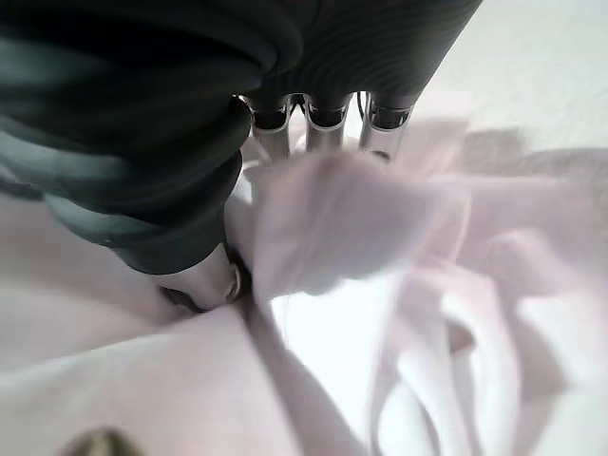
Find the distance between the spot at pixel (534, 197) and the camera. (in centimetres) Roughly 10.7 centimetres.
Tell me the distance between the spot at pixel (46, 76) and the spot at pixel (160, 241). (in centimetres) Roughly 3.3 centimetres.
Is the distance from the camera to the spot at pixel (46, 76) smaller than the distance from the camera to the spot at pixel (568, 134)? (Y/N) Y.
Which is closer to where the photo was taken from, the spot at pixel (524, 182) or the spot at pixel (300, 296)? The spot at pixel (300, 296).
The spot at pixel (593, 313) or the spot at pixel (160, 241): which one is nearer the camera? The spot at pixel (160, 241).
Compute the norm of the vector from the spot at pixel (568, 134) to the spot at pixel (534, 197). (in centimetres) Roughly 9.6 centimetres.
